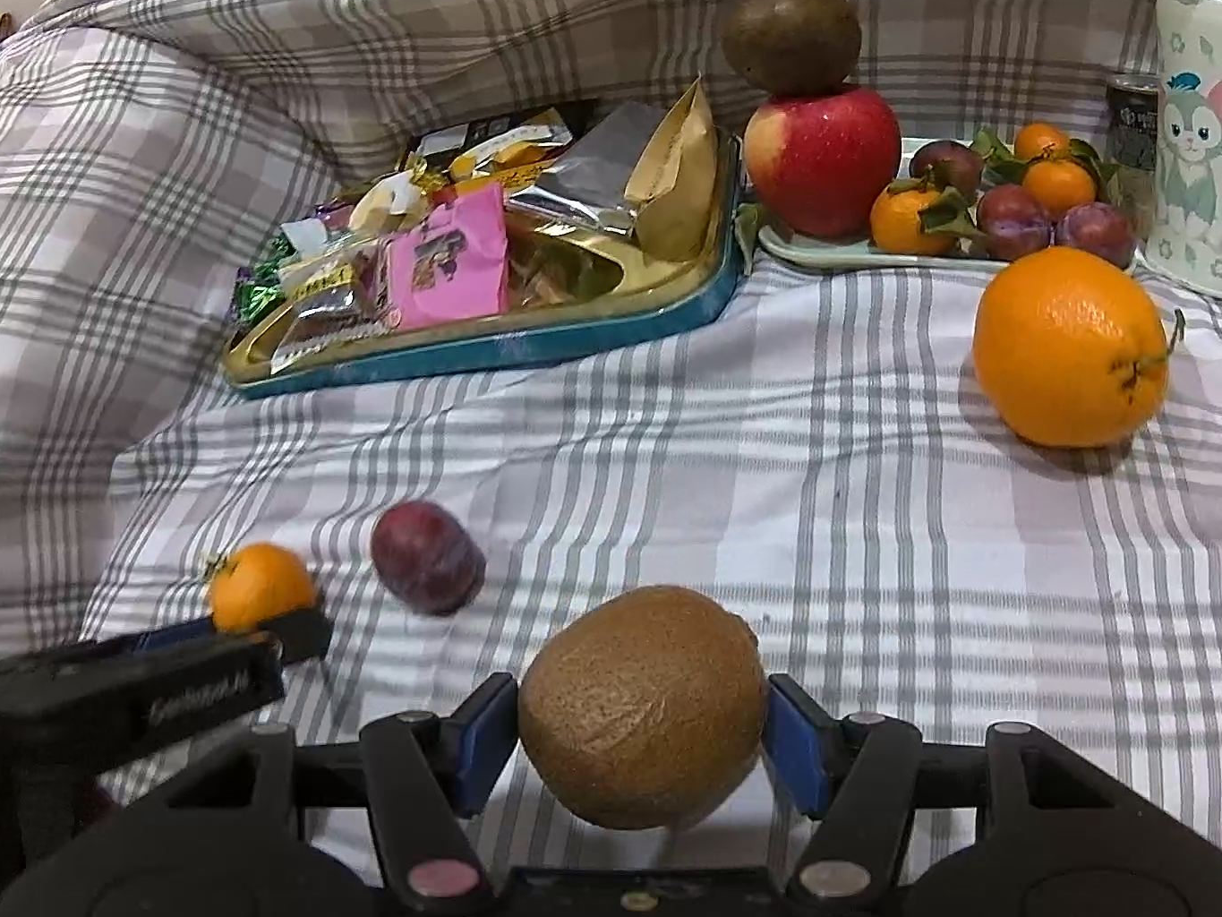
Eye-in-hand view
If the large orange at pixel <1072, 351> is pushed straight away from the apple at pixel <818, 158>, which way does the large orange at pixel <1072, 351> slide in the image, right or left?
=> right
Which side edge of the frame is the large orange at pixel <1072, 351> closest to: left or right?
=> right
If the two objects were slid sideways until they lined up along the camera's line of sight, which would be blocked from view, the apple or the kiwi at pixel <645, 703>?
=> the apple
